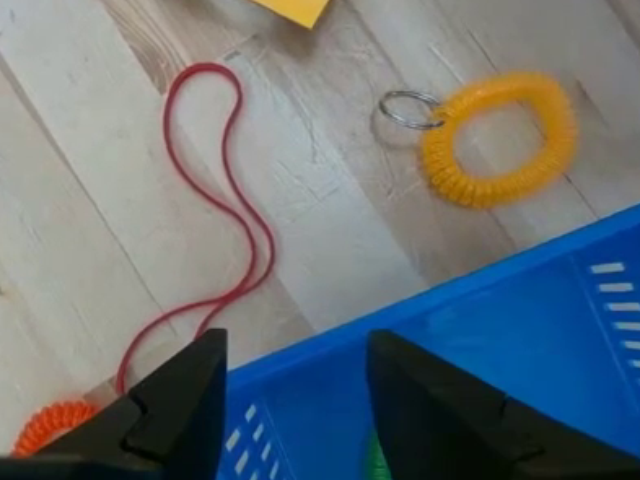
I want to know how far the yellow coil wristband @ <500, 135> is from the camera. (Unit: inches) 8.2 in
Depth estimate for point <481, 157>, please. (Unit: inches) 8.1 in
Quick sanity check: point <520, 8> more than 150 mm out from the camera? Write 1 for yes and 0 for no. 1
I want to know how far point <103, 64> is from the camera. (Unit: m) 0.197 m
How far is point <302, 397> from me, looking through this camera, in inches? 7.6 in
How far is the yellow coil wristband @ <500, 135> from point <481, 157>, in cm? 1.1 cm
